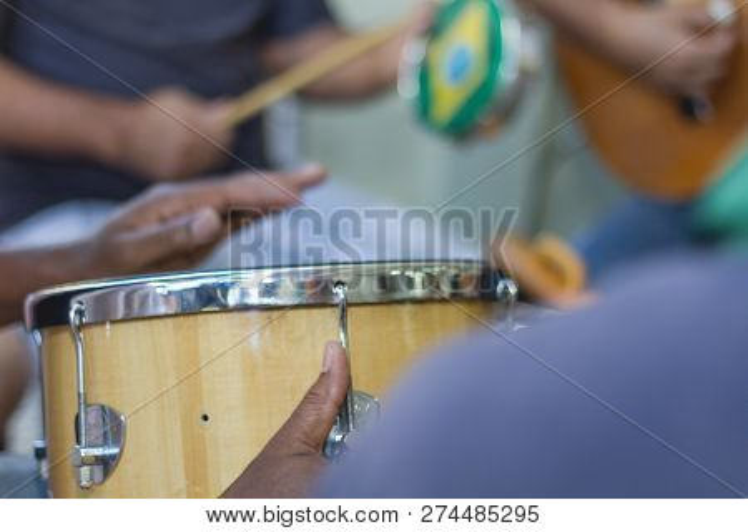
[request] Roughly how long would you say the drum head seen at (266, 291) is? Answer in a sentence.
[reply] The longest visible dimension of the drum head seen at (266, 291) is 0.29 m.
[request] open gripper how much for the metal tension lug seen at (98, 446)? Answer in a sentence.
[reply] The estimated width of the metal tension lug seen at (98, 446) is 0.03 m.
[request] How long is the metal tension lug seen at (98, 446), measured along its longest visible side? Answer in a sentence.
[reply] The overall length of the metal tension lug seen at (98, 446) works out to 0.05 m.
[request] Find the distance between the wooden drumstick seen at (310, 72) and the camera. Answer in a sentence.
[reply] The distance from the camera to the wooden drumstick seen at (310, 72) is 2.14 m.
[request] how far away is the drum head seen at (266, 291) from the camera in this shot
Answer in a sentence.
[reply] Measured from the camera, the drum head seen at (266, 291) is 1.22 m away.
